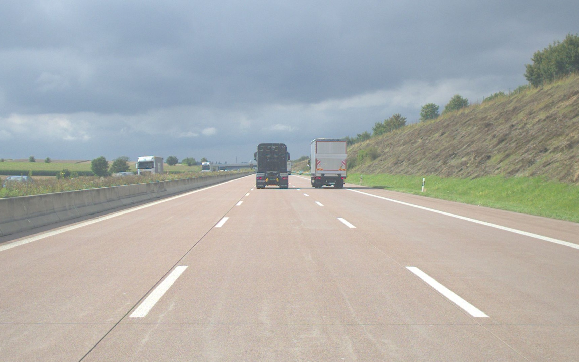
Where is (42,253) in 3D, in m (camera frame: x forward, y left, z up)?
(20.32, 4.35, -1.26)

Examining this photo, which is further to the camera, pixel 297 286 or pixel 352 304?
pixel 297 286

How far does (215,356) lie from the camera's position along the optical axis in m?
9.33

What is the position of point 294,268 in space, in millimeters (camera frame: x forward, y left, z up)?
(17334, -78, -1309)

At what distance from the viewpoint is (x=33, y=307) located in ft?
41.0

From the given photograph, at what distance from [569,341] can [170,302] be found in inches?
186

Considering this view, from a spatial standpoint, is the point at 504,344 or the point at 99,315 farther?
the point at 99,315

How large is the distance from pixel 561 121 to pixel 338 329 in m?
71.3

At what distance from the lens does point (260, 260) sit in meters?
18.9

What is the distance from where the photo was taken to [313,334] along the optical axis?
10.6 m

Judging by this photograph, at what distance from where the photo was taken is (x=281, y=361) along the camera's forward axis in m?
9.15

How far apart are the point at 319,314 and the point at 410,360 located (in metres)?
3.02

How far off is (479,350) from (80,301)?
16.9 feet

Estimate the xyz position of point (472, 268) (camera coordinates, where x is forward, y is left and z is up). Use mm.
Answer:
(17678, -2801, -1335)

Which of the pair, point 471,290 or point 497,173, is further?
point 497,173

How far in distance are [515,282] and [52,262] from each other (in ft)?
23.8

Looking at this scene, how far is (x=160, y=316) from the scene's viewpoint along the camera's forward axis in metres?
11.8

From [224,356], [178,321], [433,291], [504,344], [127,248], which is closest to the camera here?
[224,356]

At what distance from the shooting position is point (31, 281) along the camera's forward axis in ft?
50.2

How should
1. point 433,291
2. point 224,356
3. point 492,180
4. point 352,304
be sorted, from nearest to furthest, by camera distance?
point 224,356
point 352,304
point 433,291
point 492,180

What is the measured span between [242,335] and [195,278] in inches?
212

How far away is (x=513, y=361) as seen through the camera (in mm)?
9167

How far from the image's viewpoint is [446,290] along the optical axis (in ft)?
47.4
